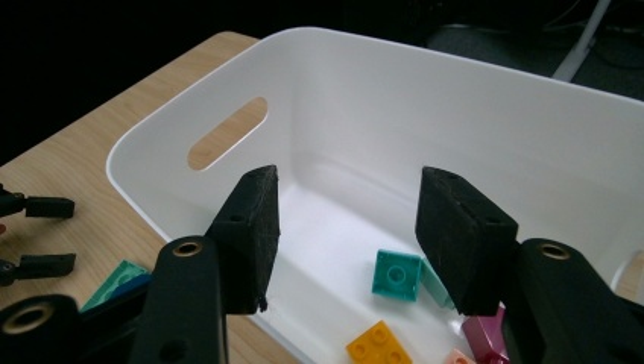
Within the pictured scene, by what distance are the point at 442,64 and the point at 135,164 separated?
200 mm

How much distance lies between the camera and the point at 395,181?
1.010ft

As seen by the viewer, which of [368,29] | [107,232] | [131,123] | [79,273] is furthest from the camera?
[368,29]

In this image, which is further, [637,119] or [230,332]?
[230,332]

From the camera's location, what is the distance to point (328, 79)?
0.275 metres

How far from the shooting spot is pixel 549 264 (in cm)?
6.4

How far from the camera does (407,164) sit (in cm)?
28.4

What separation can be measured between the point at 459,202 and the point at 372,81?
0.186 meters

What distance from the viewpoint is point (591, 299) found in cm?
5.5

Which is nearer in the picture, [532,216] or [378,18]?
[532,216]

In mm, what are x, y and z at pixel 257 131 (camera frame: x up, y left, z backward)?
(43, 54, -282)

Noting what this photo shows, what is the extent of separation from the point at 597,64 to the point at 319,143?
1688 millimetres

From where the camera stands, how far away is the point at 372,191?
31.9 centimetres

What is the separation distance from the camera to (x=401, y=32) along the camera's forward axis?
151.6 cm

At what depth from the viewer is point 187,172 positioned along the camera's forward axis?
0.242 m

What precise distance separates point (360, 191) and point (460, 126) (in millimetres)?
122

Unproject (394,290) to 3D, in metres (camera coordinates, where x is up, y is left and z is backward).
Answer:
(-0.082, -0.055, -0.248)

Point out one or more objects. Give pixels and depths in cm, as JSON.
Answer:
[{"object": "teal brick", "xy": [395, 275], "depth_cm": 24.9}, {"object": "orange brick", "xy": [375, 345], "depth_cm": 22.2}, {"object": "bin", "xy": [424, 97], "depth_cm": 23.0}]
